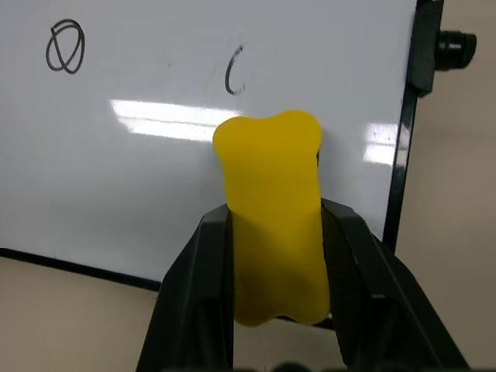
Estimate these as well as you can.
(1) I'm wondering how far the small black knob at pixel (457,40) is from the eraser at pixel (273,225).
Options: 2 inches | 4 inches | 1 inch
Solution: 4 inches
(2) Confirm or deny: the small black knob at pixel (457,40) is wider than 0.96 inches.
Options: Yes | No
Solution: No
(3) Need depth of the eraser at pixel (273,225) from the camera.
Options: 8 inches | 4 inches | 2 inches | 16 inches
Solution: 4 inches
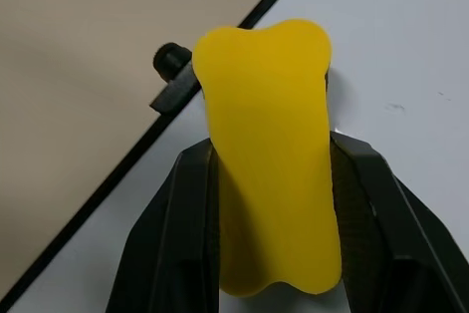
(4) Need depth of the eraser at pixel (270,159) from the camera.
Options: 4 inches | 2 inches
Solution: 4 inches
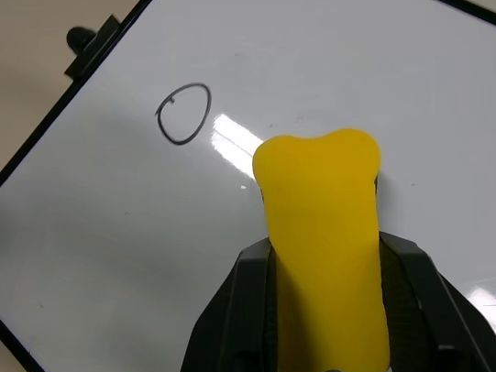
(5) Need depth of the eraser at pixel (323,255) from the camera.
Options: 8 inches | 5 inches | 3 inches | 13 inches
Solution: 3 inches
